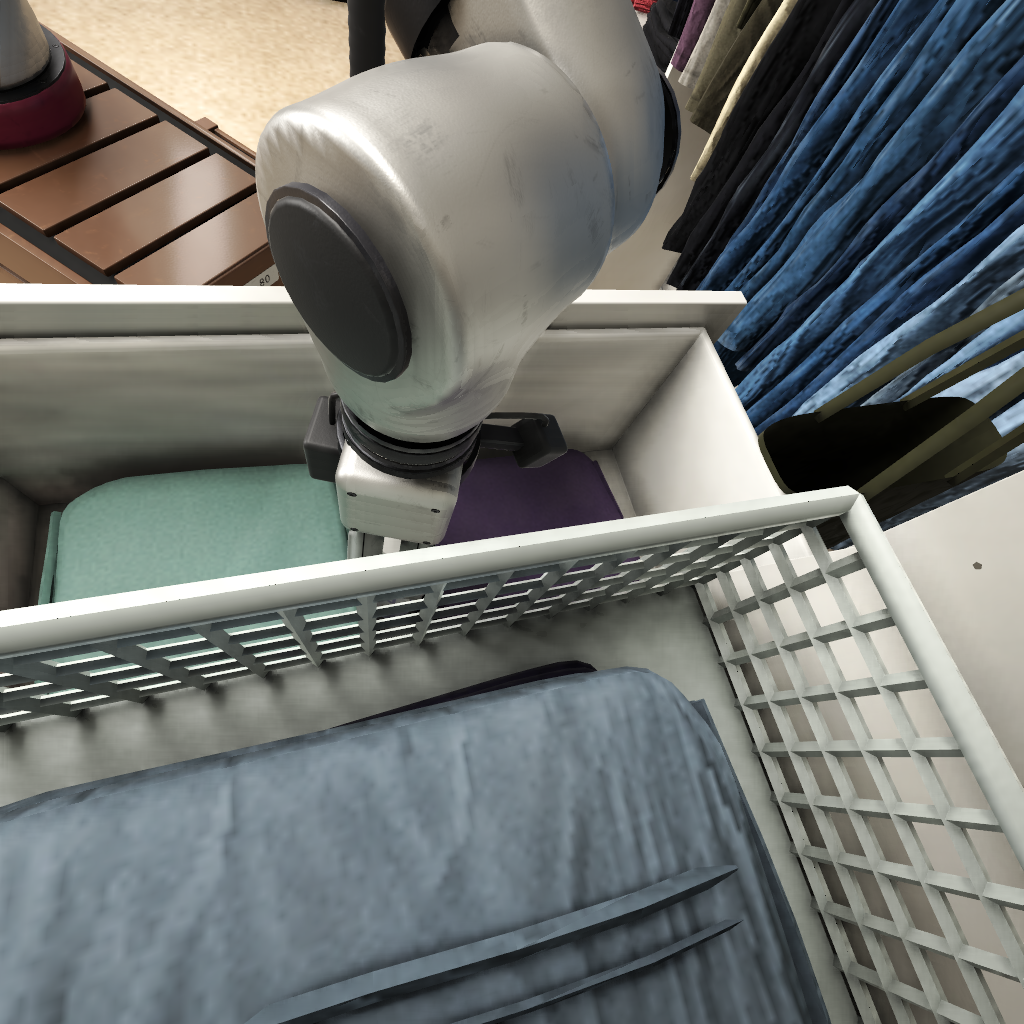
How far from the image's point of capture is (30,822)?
0.143 meters

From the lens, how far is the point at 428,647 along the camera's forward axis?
0.877 ft

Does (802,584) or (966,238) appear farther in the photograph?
(966,238)

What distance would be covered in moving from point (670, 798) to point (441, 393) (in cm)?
16.0

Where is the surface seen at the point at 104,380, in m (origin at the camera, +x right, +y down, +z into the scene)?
(-0.280, -0.090, 0.354)

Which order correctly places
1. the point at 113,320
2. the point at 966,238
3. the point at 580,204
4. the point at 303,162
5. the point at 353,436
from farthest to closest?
the point at 966,238 > the point at 113,320 > the point at 353,436 > the point at 580,204 > the point at 303,162

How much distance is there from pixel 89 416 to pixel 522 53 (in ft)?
1.315

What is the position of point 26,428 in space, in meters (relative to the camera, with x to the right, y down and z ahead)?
(-0.355, -0.061, 0.377)

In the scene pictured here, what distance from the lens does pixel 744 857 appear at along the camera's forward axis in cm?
18.2

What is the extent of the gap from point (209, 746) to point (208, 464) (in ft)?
1.050

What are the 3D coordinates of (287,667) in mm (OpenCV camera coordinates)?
(-108, 75, 248)

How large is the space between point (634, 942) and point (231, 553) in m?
0.381

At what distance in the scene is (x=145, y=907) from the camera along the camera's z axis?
0.457ft

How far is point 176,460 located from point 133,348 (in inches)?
5.62

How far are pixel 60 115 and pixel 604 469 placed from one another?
0.689 metres

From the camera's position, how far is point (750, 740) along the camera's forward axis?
0.287 meters

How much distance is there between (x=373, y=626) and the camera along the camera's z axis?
21.0 cm

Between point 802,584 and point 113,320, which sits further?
point 113,320

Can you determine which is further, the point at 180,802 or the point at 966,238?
the point at 966,238

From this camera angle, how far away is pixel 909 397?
47.4 cm

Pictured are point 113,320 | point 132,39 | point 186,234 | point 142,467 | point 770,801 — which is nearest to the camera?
point 770,801

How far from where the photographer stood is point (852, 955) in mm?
246

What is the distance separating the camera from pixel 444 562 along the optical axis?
157 mm
